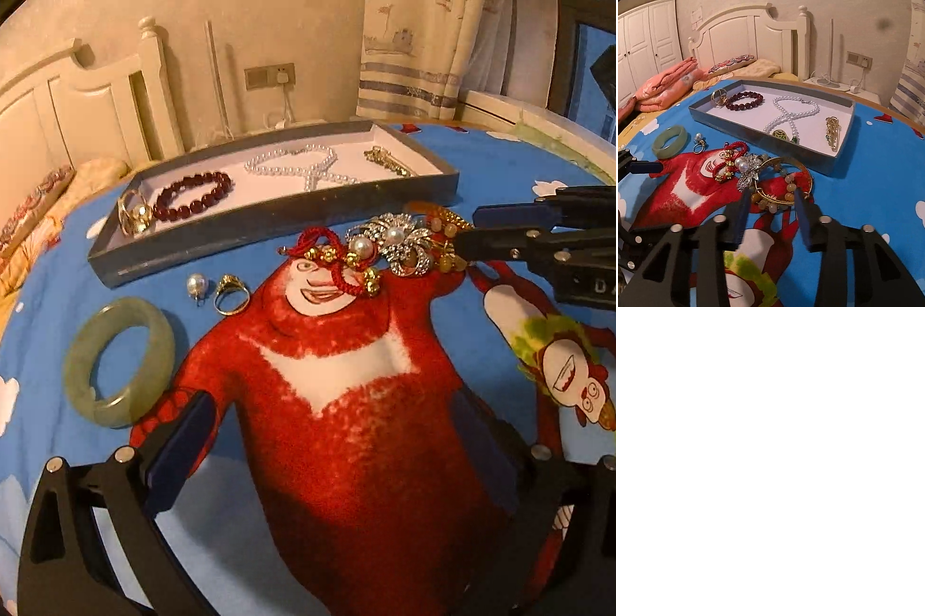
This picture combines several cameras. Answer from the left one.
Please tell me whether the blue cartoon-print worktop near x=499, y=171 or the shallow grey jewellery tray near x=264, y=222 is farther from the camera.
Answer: The blue cartoon-print worktop
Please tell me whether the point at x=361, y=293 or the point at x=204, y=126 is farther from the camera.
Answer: The point at x=204, y=126
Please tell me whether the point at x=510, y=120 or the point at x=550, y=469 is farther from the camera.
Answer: The point at x=510, y=120
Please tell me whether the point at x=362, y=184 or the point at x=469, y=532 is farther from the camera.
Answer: The point at x=362, y=184
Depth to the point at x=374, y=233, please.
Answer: 0.167 metres
